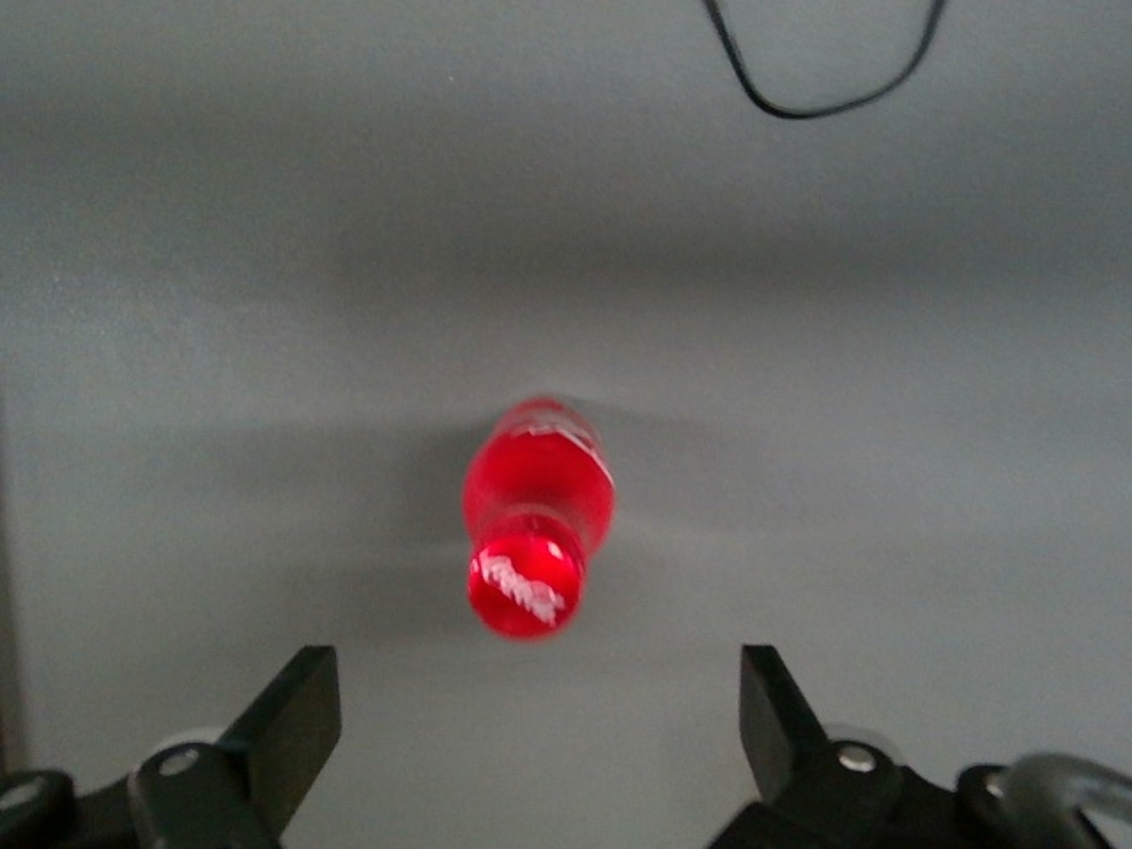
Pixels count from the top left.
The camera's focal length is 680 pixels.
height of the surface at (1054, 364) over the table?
0.0 cm
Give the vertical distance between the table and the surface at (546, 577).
15.3 cm
